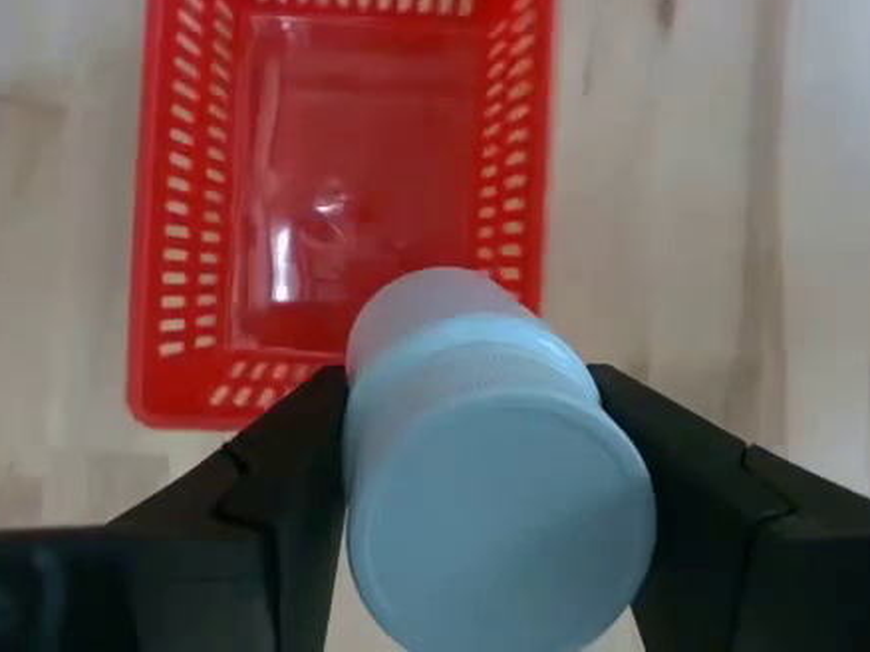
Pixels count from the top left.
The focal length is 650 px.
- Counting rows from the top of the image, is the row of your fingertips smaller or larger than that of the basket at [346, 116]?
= larger
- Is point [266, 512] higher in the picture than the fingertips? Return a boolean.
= false
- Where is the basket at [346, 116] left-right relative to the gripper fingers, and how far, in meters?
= left 0.036
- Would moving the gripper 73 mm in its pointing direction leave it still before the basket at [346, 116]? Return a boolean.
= true
